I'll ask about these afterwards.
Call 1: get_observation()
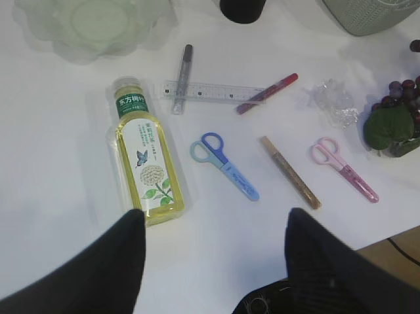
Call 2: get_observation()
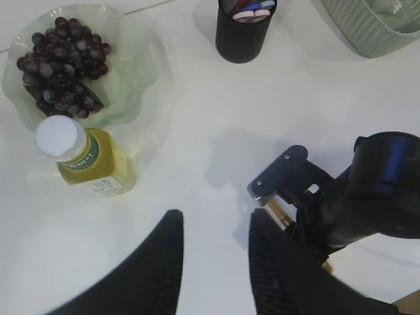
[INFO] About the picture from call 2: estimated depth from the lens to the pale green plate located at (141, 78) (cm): 50.2
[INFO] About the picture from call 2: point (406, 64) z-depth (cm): 55.1
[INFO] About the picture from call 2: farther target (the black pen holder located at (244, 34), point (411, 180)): black pen holder located at (244, 34)
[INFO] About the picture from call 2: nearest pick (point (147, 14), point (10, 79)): point (10, 79)
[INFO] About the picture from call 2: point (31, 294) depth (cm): 43.9
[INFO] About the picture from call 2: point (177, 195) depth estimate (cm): 47.9
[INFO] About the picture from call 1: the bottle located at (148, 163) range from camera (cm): 38.9
